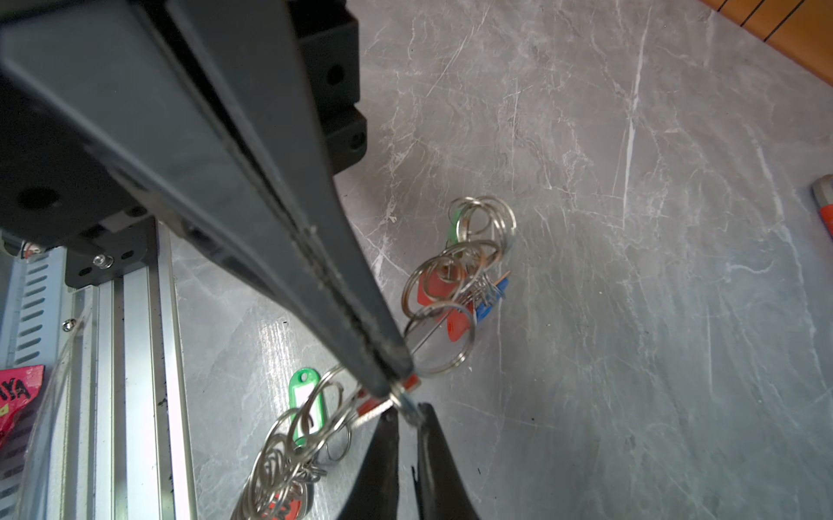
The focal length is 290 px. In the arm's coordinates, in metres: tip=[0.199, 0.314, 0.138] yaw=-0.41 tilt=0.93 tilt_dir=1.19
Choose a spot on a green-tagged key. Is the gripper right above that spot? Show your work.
Green-tagged key: at (305, 380)
Where the gripper would land: (410, 412)
Gap right in the picture ≈ -0.077 m
Gap up in the picture ≈ 0.020 m
Picture right, in the arm's axes = (cos(yaw), sin(yaw)) = (cos(-0.41), sin(-0.41)) = (0.917, -0.399)
Picture up, in the arm's axes = (-sin(yaw), cos(yaw)) = (0.399, 0.917)
Move = gap right · picture right + gap up · picture up = -0.077 · (0.917, -0.399) + 0.020 · (0.399, 0.917) = (-0.063, 0.049) m
New position = tip + move = (0.199, 0.314) + (-0.063, 0.049) = (0.136, 0.363) m
Distance to move = √((-0.063)² + 0.049²) = 0.080 m
Lined up (within 0.02 m)? 0.080 ≥ 0.02, so no
